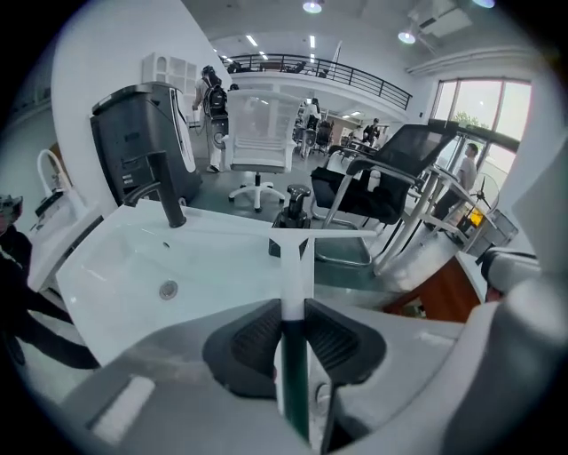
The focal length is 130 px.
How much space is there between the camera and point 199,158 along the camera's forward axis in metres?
2.13

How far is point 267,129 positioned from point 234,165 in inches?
13.18

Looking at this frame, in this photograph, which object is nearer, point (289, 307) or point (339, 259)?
point (289, 307)

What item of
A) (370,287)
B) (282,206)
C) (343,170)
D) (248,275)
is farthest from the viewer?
(282,206)

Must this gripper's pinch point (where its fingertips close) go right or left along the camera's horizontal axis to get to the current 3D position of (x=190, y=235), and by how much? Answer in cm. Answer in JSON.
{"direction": "left", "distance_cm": 23.1}

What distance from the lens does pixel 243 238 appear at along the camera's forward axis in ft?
0.91

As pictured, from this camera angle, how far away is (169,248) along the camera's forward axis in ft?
0.80

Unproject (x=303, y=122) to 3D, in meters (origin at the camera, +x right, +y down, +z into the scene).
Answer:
(0.395, -2.552, 2.635)

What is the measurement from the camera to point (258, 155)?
0.86m

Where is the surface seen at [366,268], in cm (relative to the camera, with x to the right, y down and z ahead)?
(57.2, 27.4, 86.1)

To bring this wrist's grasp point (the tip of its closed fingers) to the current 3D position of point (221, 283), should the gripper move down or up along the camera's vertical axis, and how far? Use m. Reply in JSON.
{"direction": "down", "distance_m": 0.041}

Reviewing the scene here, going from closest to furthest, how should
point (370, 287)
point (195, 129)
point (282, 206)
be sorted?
point (370, 287), point (282, 206), point (195, 129)

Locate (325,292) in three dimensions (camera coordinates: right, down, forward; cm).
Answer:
(21.7, 35.4, 70.8)

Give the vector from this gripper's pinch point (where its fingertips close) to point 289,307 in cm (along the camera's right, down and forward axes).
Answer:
(-0.6, 0.9, -1.0)

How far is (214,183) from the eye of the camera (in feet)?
4.65

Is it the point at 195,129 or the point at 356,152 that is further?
the point at 195,129

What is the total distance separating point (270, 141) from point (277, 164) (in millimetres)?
170

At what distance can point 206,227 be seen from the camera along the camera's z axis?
28.7 cm

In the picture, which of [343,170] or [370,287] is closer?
[370,287]

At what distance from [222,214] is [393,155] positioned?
926mm

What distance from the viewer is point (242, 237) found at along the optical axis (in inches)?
10.96

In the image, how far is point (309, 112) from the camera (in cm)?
240.1

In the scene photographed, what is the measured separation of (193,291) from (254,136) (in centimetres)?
94.6

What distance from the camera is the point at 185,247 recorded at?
0.823 ft

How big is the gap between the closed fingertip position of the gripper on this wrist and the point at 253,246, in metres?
0.18

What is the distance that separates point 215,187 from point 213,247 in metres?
1.34

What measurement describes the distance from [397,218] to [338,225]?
0.61m
